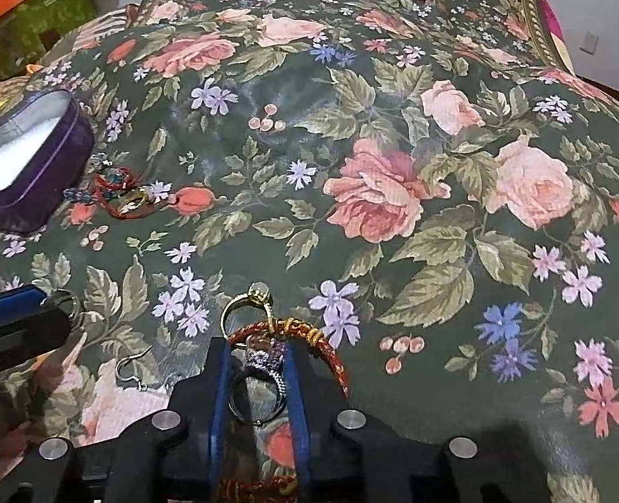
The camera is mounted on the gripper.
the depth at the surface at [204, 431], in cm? Looks like 7.0 cm.
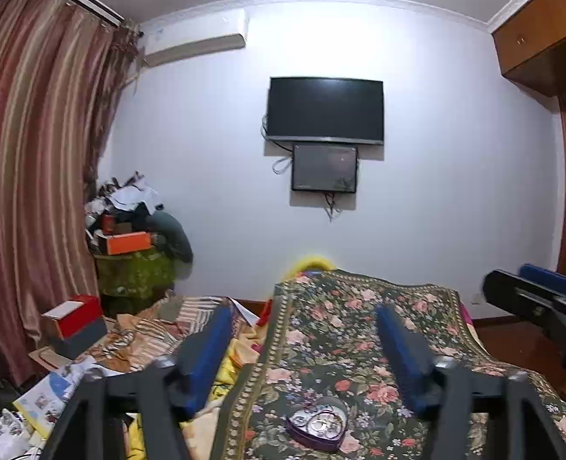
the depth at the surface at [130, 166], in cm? Looks like 178.0 cm.
